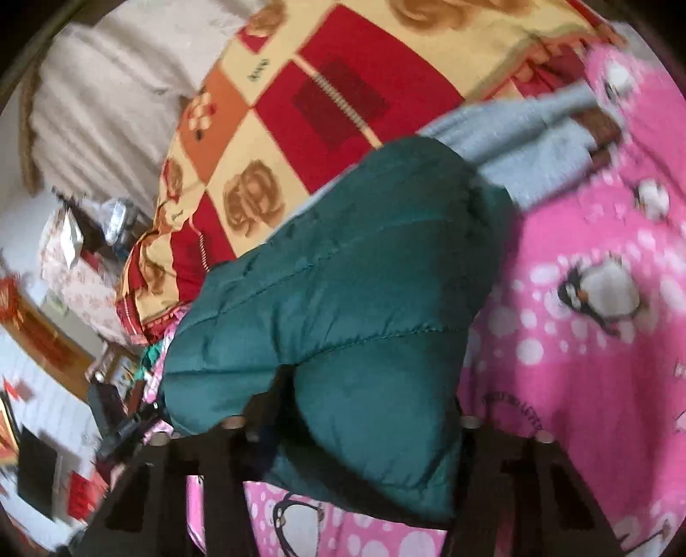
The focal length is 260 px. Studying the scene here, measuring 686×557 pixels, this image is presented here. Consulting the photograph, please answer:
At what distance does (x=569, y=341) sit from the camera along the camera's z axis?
3.52 inches

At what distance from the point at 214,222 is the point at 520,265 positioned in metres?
0.647

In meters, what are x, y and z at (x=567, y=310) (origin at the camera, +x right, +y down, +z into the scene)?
(0.111, 0.003, 0.098)

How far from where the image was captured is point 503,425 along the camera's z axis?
90 mm

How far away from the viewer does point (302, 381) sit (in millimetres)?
102

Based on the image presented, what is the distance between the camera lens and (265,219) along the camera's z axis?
0.474m

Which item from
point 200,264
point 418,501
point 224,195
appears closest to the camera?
point 418,501

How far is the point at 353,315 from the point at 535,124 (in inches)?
9.46

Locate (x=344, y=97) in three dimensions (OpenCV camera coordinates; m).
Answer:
(-0.001, -0.295, 0.296)

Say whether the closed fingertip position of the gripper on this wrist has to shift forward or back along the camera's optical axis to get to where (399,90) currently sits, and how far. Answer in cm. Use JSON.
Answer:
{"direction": "forward", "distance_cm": 12.4}

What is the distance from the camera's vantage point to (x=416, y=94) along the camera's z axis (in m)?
0.246

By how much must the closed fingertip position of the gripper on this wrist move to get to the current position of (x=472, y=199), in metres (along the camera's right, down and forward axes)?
(0.076, -0.100, 0.010)

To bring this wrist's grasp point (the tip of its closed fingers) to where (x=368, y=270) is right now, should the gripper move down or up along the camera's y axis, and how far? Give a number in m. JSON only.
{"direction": "up", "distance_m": 0.050}

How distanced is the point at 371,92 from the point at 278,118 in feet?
0.583

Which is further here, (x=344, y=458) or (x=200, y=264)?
(x=200, y=264)

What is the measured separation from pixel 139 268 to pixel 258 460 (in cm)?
88.4

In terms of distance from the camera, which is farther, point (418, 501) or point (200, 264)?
point (200, 264)

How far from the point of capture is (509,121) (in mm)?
166

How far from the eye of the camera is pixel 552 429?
0.073 m

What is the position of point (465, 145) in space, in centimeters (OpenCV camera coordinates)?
(12.3, -16.1, 21.6)

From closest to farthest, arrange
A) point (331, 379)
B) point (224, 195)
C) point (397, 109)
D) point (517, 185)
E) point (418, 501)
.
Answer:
point (418, 501) → point (331, 379) → point (517, 185) → point (397, 109) → point (224, 195)

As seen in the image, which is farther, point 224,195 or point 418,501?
point 224,195

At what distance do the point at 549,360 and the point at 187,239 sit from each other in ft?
2.732

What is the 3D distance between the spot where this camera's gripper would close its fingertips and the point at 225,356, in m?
0.073

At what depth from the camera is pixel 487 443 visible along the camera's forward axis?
66 millimetres

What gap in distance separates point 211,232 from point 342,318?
0.638 m

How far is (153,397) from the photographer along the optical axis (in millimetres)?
562
